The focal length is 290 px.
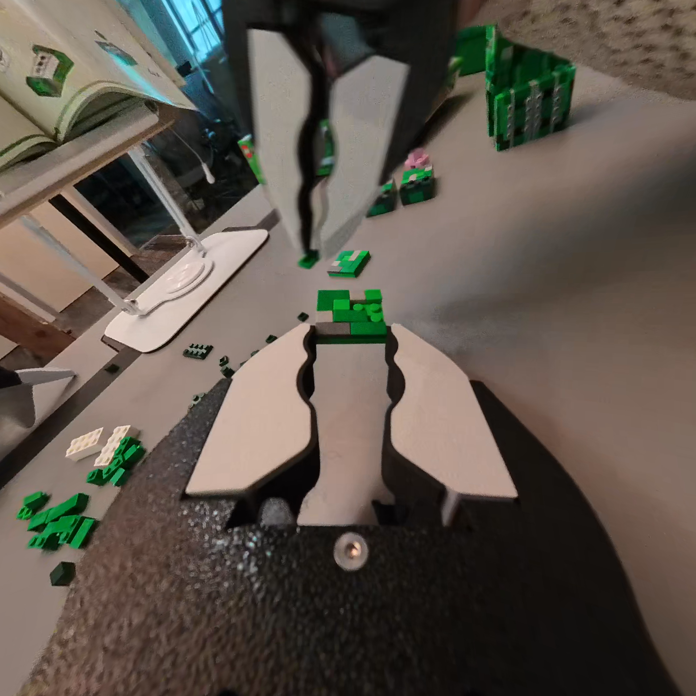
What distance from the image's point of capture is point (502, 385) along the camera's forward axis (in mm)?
160

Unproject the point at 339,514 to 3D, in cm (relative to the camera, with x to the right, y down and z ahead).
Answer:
(-0.4, 8.5, 14.9)

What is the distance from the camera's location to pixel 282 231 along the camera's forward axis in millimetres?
402

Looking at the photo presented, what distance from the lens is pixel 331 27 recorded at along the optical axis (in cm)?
11.8

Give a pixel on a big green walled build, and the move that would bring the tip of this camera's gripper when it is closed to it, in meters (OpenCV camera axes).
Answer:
(527, 102), offset (0.176, -0.233, 0.143)

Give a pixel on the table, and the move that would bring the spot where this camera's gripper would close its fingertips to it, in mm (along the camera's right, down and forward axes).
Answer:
[527,339], offset (105, 4, 28)

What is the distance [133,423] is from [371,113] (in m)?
0.290

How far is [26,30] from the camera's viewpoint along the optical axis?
229 mm

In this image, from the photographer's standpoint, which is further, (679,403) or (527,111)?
(527,111)

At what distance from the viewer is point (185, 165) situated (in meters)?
2.586

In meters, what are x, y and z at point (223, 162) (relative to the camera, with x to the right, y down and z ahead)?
(-1.156, -1.721, 2.711)

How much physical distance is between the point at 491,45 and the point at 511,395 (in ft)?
1.111

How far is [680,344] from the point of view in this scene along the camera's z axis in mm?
141

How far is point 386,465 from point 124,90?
390 millimetres

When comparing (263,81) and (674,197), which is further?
(674,197)

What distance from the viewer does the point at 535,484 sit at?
6.4 centimetres

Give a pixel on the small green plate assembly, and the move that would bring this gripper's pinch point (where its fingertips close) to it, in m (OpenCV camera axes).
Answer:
(352, 314), offset (0.001, -0.006, -0.007)

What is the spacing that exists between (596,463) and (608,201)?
0.660ft

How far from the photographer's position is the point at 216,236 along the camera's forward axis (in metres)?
0.474

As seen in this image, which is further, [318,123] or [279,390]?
[318,123]
